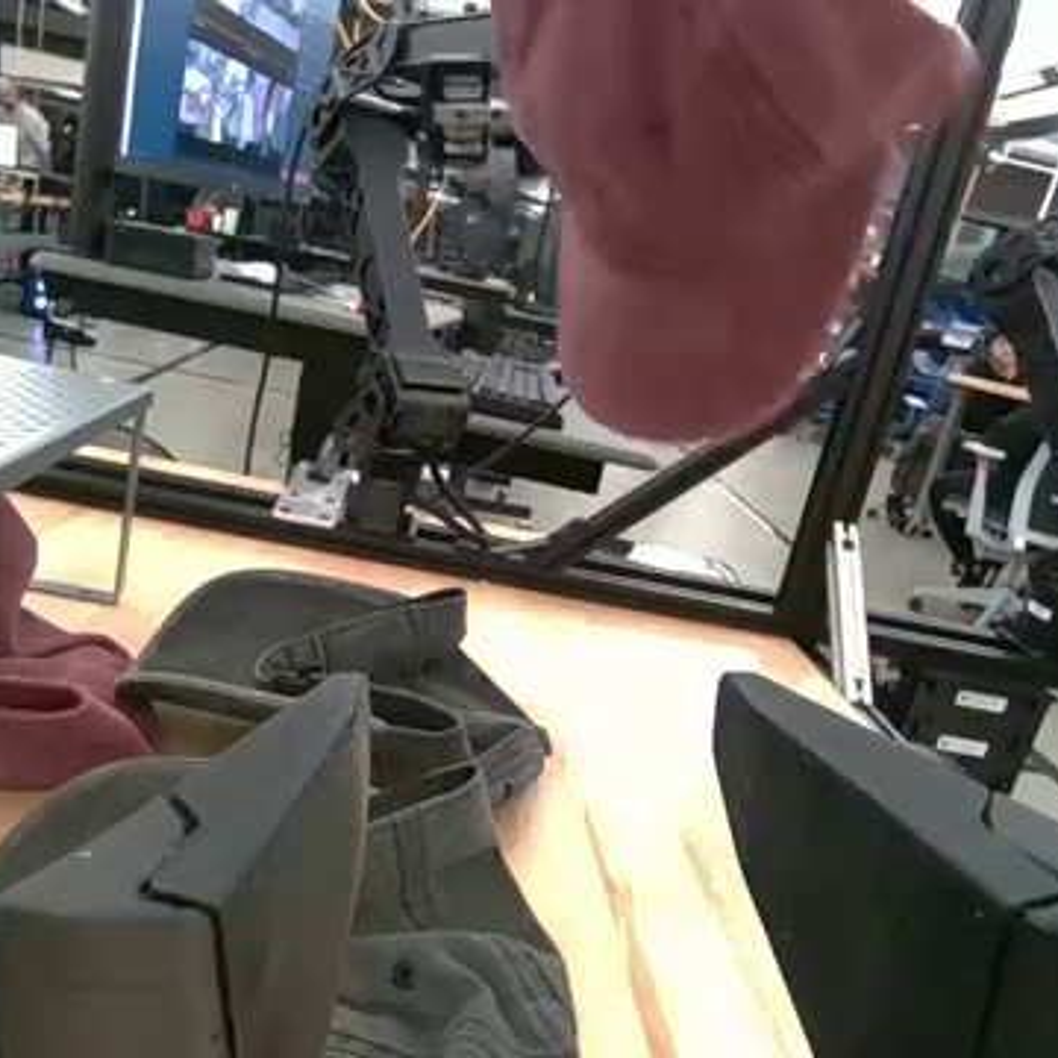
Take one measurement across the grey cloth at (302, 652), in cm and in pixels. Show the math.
True size ≈ 20.0 cm
Opposite edges: (169, 619), (519, 708)
Size in the image = sqrt((519 - 169)^2 + (708 - 619)^2) = 361 px
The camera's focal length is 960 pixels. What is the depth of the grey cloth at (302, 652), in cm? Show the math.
Depth = focal length * true size / size in the image = 960 * 20.0 / 361 = 53.2 cm
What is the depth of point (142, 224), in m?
1.18
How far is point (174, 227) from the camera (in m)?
1.22
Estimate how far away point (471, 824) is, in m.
0.36
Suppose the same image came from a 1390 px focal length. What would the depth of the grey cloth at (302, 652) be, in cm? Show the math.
Depth = focal length * true size / size in the image = 1390 * 20.0 / 361 = 77.0 cm
